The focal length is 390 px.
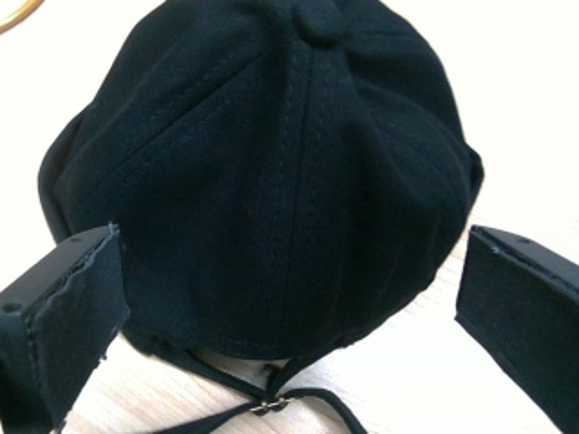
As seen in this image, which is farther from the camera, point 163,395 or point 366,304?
point 163,395

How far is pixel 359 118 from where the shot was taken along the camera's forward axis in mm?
117

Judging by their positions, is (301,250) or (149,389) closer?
(301,250)

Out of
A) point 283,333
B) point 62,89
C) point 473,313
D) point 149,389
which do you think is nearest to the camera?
point 473,313

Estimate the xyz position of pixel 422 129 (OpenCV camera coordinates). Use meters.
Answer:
(0.044, -0.029, 0.135)

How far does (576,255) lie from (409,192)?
0.175m

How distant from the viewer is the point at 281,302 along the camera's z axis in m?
0.128

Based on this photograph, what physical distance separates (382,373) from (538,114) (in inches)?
8.04

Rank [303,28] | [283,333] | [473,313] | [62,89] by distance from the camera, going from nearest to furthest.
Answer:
[473,313]
[303,28]
[283,333]
[62,89]

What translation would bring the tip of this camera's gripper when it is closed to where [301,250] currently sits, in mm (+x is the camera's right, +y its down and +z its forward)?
(4, 2, 10)

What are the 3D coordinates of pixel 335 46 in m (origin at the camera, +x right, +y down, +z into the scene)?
(0.013, -0.051, 0.118)

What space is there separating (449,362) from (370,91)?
0.480 ft

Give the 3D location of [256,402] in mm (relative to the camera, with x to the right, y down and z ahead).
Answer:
(-15, 83, 175)

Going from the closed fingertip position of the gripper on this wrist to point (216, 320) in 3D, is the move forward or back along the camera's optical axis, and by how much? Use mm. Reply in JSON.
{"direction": "forward", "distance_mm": 22}

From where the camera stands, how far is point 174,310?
13.4 cm

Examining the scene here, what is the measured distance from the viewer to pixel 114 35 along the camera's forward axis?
232mm

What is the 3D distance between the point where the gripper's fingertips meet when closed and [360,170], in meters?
0.032

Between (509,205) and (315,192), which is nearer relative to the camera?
(315,192)

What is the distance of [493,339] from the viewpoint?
0.083 m

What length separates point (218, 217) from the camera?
0.125m

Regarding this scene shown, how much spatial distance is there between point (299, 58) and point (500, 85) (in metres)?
0.219

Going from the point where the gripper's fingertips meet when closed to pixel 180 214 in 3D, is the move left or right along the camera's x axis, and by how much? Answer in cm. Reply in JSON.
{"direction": "left", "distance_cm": 3.2}

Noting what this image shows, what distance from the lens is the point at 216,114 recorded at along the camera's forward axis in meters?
0.106

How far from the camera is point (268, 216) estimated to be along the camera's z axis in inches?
4.71

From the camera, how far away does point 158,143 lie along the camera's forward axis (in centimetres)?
10.5

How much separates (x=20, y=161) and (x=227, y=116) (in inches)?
6.00
